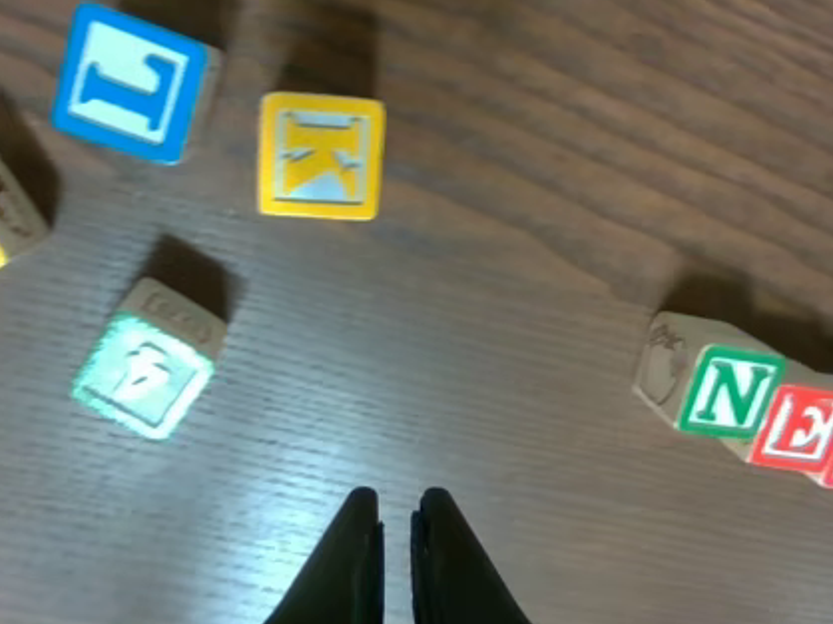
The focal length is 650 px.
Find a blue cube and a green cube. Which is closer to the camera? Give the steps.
Blue cube: at (128, 84), depth ≈ 15.2 cm
Green cube: at (148, 367), depth ≈ 17.4 cm
Compare the depths: 15.2 < 17.4
Answer: blue cube
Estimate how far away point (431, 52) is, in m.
0.187
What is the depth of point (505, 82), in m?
0.192
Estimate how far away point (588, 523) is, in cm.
24.6
